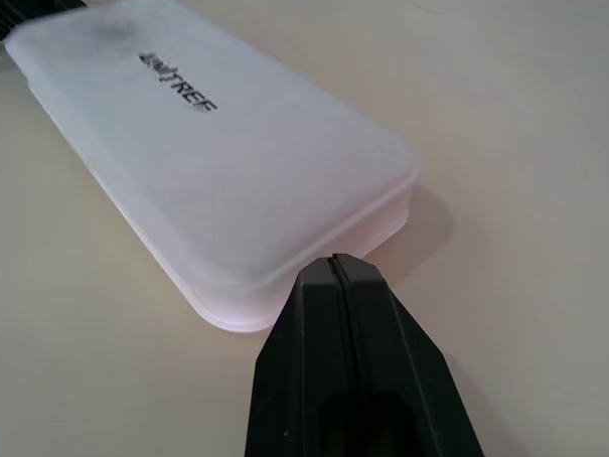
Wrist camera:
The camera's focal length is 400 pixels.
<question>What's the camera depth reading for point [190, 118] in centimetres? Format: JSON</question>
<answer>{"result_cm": 13}</answer>
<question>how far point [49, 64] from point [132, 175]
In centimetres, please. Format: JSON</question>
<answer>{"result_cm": 8}</answer>
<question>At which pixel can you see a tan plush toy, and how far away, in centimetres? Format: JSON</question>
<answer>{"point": null, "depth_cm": null}</answer>
